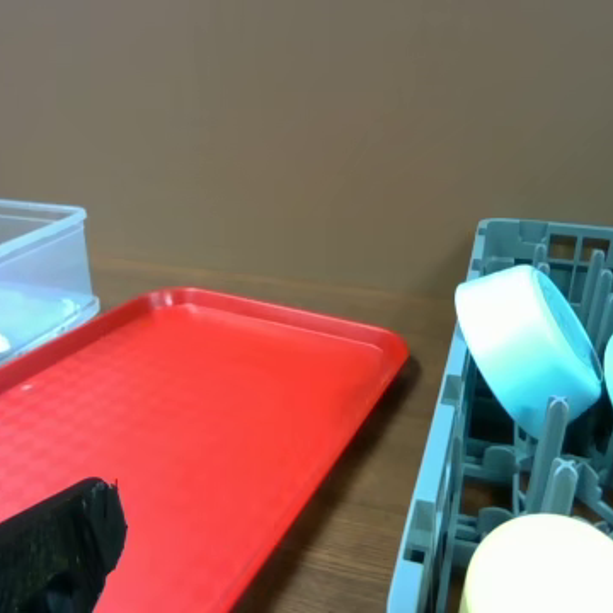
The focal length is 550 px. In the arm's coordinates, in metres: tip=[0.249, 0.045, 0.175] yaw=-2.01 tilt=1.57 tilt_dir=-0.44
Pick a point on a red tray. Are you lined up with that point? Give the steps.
Red tray: pixel (200, 399)
Spot straight below the gripper: below the picture
Error right in the picture ≈ -0.138 m
Error up in the picture ≈ 0.295 m
Picture right, in the arm's axes = (cos(yaw), sin(yaw)) = (cos(-2.01), sin(-2.01)) = (-0.425, -0.905)
Picture up, in the arm's axes = (-sin(yaw), cos(yaw)) = (0.905, -0.425)
Move = error right * picture right + error up * picture up = -0.138 * (-0.425, -0.905) + 0.295 * (0.905, -0.425) = (0.326, 0.000) m
Goal = tip + move = (0.249, 0.045) + (0.326, 0.000) = (0.575, 0.045) m
Length of the move = sqrt(0.326^2 + 0.000^2) = 0.326 m
Lined up (within 0.02 m)? 0.326 >= 0.02, so no
